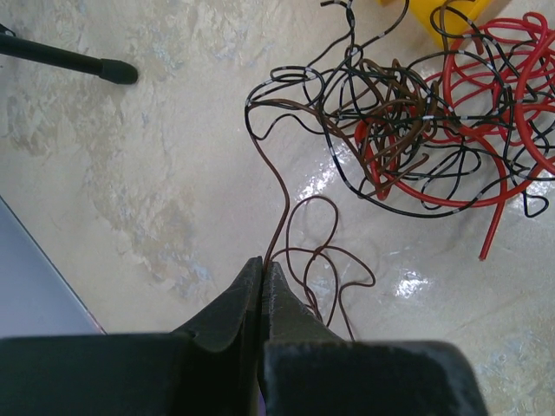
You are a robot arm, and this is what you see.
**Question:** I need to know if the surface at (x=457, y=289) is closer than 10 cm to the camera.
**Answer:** No.

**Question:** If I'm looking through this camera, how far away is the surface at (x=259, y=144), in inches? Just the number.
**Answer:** 9.8

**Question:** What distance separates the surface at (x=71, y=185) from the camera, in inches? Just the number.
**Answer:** 13.4

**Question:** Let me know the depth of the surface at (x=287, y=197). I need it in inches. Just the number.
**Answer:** 9.8

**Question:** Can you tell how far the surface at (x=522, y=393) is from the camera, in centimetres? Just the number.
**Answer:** 20.9

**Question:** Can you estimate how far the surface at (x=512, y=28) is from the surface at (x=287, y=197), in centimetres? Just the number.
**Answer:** 16.3

